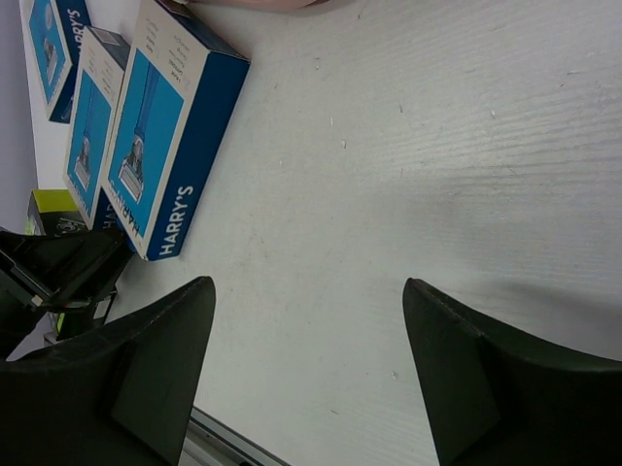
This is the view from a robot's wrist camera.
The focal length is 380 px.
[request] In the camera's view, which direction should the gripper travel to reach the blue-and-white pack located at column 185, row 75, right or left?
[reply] left
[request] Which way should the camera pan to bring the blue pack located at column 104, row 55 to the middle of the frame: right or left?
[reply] left
